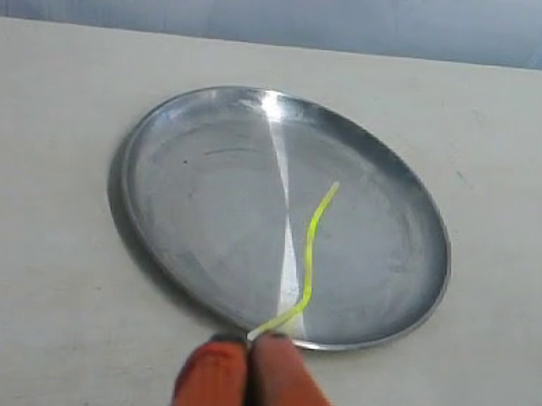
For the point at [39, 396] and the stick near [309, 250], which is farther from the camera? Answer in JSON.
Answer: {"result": "stick near [309, 250]"}
